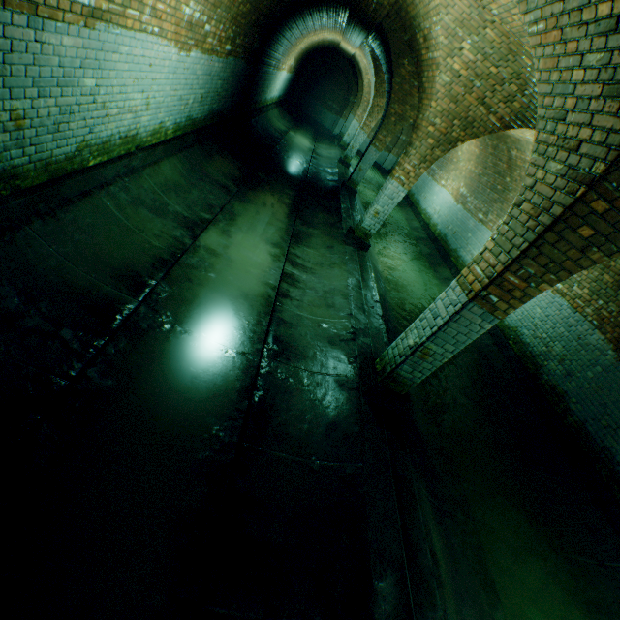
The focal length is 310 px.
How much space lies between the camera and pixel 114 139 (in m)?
4.45

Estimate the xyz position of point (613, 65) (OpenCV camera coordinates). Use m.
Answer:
(2.09, -1.68, 2.13)

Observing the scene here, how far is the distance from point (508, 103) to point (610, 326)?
4.97 metres

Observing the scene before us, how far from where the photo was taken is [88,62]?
3.28 metres

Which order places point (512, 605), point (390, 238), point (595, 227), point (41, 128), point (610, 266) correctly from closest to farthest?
1. point (595, 227)
2. point (41, 128)
3. point (512, 605)
4. point (610, 266)
5. point (390, 238)

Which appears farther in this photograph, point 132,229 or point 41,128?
point 132,229

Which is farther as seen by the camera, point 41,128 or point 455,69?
point 455,69

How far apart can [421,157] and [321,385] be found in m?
5.69

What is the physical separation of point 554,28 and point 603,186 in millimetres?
1474

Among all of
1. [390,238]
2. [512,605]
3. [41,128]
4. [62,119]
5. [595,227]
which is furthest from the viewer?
[390,238]

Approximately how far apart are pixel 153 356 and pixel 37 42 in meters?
2.99

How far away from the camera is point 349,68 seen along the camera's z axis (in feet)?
70.9

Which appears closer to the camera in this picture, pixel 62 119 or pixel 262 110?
pixel 62 119

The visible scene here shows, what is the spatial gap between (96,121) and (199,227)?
2.06 metres

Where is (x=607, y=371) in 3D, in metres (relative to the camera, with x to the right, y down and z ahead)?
(5.94, 1.23, 6.18)

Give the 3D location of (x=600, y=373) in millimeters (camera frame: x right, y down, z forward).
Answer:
(5883, 1286, 6285)

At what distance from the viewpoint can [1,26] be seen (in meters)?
2.31

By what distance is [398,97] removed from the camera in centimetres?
1008

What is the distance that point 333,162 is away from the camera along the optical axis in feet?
52.7

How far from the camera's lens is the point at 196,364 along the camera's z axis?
12.2 ft

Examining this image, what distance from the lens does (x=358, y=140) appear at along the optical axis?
51.3 ft

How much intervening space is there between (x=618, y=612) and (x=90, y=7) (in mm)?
9435

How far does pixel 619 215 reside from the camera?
96.7 inches
